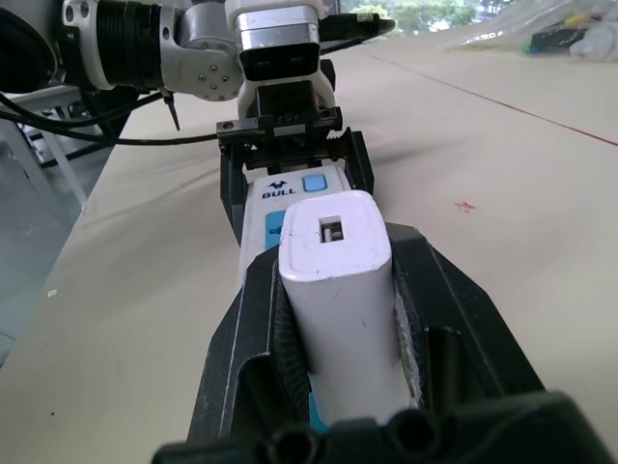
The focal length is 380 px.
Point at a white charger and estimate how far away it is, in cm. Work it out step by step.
Location: (336, 280)
Edges: (294, 314), (394, 301)
Span in pixels = sqrt((394 - 294)**2 + (314 - 301)**2) = 101 px
Actual span ~ 2.0 cm
Distance = focal length * actual span / span in pixels = 380 * 2.0 / 101 = 7.5 cm
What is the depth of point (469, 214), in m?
0.207
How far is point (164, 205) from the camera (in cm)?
29.4
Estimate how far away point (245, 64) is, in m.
0.196
